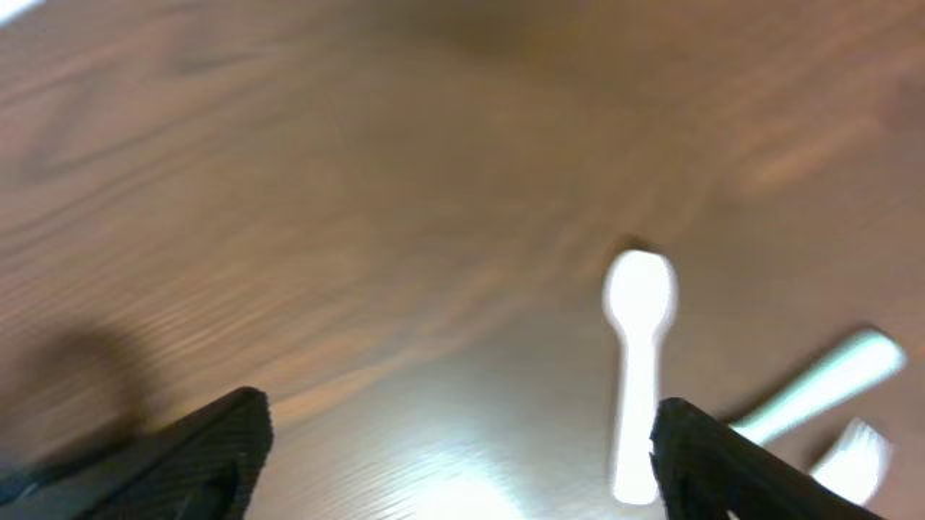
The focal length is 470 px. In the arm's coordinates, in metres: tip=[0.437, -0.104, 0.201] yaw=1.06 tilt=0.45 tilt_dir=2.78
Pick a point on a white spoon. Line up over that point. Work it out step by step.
White spoon: pixel (640, 298)
Where the gripper would land: (482, 316)
Offset right in the image ≈ 0.099 m
Offset up in the image ≈ 0.013 m
Image right, in the arm's axes = (cos(yaw), sin(yaw)) = (cos(1.06), sin(1.06)) = (0.489, 0.872)
Image up, in the arm's axes = (-sin(yaw), cos(yaw)) = (-0.872, 0.489)
Move = offset right · image right + offset up · image up = 0.099 · (0.489, 0.872) + 0.013 · (-0.872, 0.489) = (0.037, 0.093) m
Goal = tip + move = (0.437, -0.104) + (0.037, 0.093) = (0.474, -0.011) m
Distance to move = √(0.037² + 0.093²) = 0.100 m
Lined up before moving (within 0.02 m)? 0.100 ≥ 0.02, so no
